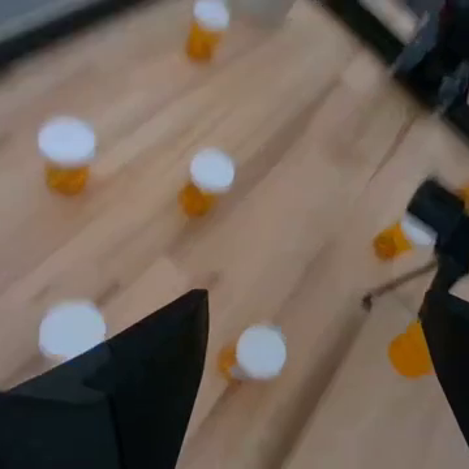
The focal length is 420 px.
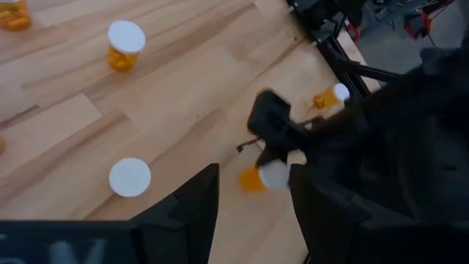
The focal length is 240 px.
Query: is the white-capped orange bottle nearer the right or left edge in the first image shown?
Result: left
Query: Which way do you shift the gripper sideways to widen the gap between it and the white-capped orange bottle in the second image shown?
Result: right
